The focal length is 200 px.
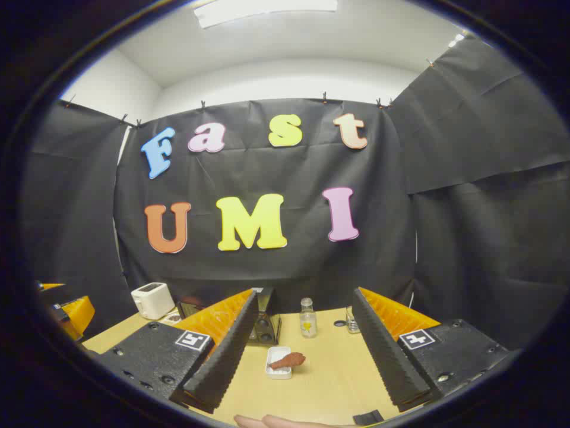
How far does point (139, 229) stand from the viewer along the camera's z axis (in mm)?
876

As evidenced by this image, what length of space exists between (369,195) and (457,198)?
474mm

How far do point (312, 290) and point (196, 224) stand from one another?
0.708m

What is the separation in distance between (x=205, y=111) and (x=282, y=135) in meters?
0.574

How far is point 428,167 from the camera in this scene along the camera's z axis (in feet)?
2.329

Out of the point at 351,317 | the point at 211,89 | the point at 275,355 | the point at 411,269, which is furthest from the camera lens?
the point at 211,89

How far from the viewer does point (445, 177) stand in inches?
23.74

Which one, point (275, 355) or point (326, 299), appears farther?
point (326, 299)

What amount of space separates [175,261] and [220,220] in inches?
14.81

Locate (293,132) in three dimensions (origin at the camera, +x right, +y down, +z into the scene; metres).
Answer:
(0.037, -0.518, 0.985)

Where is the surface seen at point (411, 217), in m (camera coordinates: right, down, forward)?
(0.695, 0.021, 0.882)

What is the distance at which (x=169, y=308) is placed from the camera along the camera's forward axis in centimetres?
75.9

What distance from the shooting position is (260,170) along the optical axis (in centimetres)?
96.6

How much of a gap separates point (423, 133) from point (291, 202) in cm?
81.9

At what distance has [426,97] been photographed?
585 mm

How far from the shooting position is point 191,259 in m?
0.901

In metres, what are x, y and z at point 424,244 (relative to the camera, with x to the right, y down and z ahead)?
(0.700, 0.173, 0.760)

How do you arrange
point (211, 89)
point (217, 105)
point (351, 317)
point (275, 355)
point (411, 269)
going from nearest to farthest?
1. point (275, 355)
2. point (351, 317)
3. point (411, 269)
4. point (217, 105)
5. point (211, 89)

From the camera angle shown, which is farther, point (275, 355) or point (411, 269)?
point (411, 269)

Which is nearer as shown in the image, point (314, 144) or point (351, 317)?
point (351, 317)

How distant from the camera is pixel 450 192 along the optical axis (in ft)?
1.898

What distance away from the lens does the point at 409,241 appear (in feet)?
2.831

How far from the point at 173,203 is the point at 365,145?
3.737 ft
